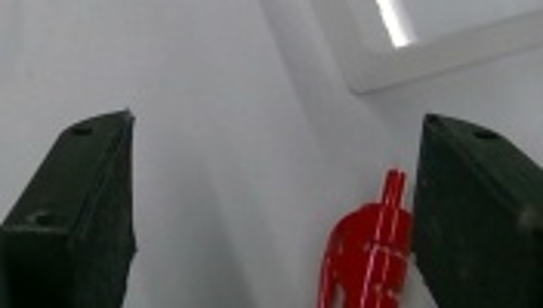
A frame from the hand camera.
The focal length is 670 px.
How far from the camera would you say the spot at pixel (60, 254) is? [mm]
Roughly 69 mm.
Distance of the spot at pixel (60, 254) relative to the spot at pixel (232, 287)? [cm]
About 7.4 cm.
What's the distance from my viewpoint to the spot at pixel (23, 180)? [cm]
The camera is 14.3 cm from the spot at pixel (23, 180).
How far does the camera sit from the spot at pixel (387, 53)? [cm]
The depth is 16.1 cm.
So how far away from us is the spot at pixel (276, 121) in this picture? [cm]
Around 15.3 cm.
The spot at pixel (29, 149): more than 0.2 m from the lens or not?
nope
